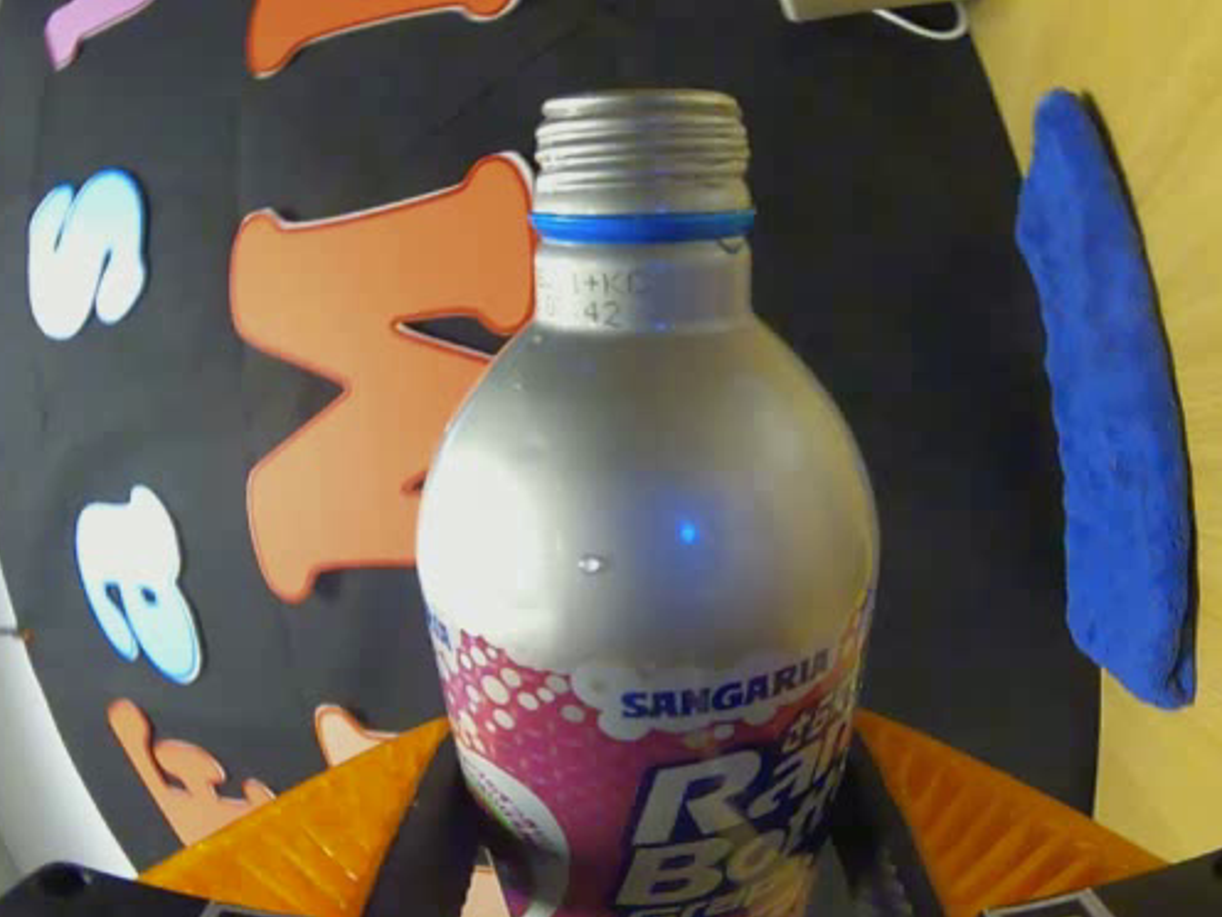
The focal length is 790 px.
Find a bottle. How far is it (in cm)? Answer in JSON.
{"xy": [651, 504], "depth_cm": 8.2}
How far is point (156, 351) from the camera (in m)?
0.71
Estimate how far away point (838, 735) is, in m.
0.10
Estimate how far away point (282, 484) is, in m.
0.64
